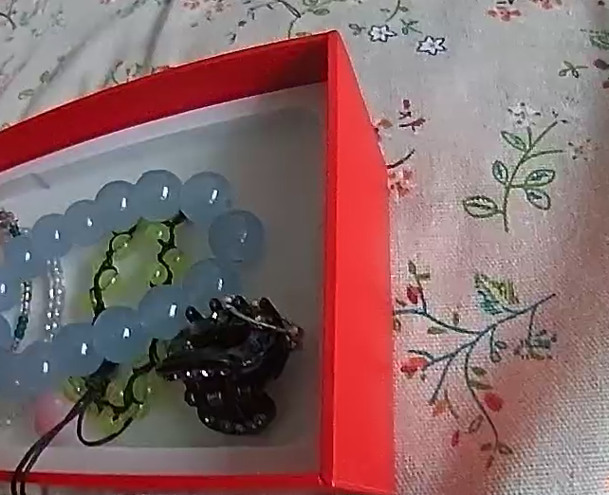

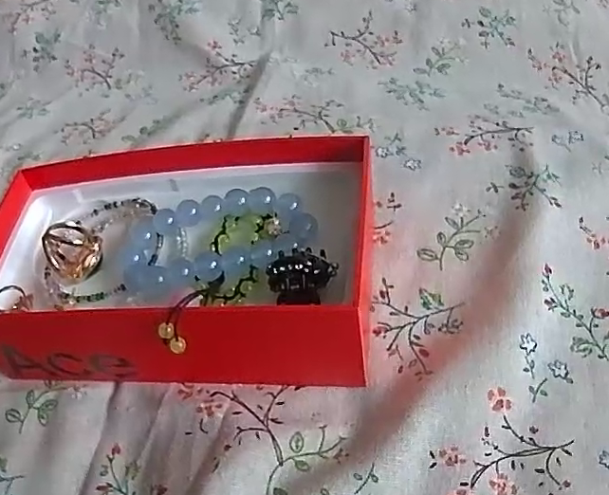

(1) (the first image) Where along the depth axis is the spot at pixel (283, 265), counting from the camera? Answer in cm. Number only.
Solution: 11.6
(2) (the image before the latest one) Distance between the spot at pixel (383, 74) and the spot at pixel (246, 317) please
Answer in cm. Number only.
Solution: 11.2
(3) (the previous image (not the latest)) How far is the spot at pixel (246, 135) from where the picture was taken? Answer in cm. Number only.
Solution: 13.4
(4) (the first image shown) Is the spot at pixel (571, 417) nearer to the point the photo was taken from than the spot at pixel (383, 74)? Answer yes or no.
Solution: Yes.
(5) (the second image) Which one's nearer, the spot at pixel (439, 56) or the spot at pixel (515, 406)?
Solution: spot at pixel (515, 406)
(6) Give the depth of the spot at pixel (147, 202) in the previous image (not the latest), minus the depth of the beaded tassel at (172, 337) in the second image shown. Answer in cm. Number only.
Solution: -7.6
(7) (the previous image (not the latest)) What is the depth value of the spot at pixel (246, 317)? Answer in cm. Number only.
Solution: 10.8
